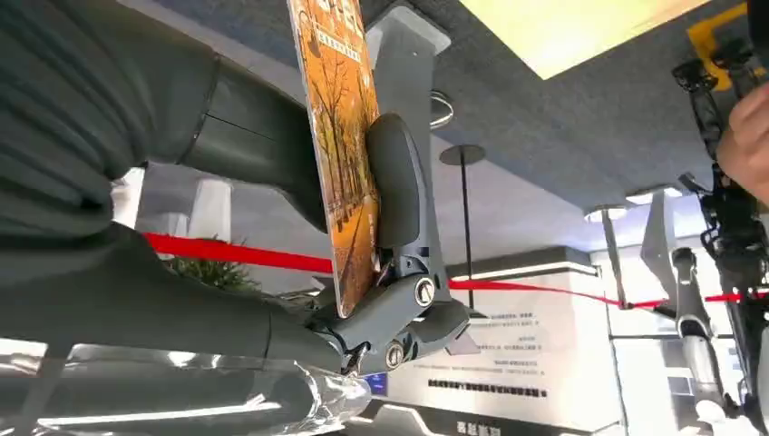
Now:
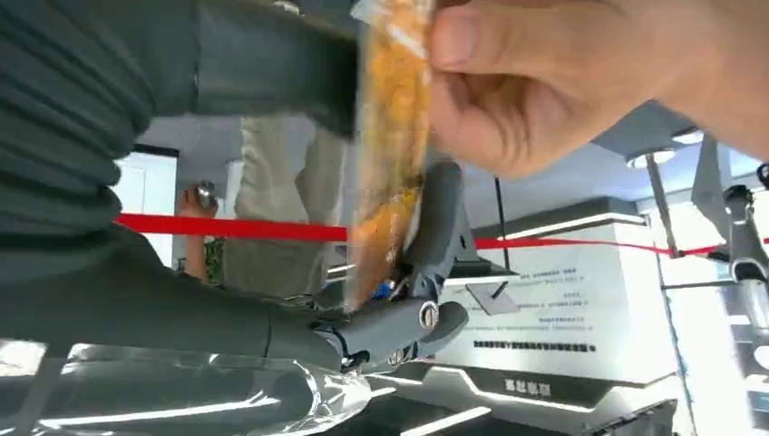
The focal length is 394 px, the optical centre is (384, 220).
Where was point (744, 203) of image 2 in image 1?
[689, 264]
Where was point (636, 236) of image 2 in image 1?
[588, 286]
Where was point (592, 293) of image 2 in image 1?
[546, 339]
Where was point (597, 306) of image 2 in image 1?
[549, 351]
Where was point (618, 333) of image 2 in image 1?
[568, 380]
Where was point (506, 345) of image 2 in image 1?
[460, 386]
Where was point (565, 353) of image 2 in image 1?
[517, 397]
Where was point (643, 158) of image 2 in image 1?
[599, 213]
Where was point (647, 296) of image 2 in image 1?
[596, 345]
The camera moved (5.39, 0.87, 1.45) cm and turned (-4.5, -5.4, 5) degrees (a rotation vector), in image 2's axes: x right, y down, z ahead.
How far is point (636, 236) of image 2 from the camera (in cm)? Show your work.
In image 1: (588, 286)
Lens distortion: small
With the camera's turn undone = (588, 286) rotated by (4.5, 5.4, -5) degrees = (640, 237)
Parallax in x = 640 - 636 = 4 px, too small to triangulate
Estimated depth ≈ 476.8 cm
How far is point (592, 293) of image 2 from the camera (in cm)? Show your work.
In image 1: (546, 339)
Lens distortion: small
With the camera's turn undone = (546, 339) rotated by (4.5, 5.4, -5) degrees = (596, 294)
Parallax in x = 596 - 592 = 4 px, too small to triangulate
Estimated depth ≈ 470.7 cm
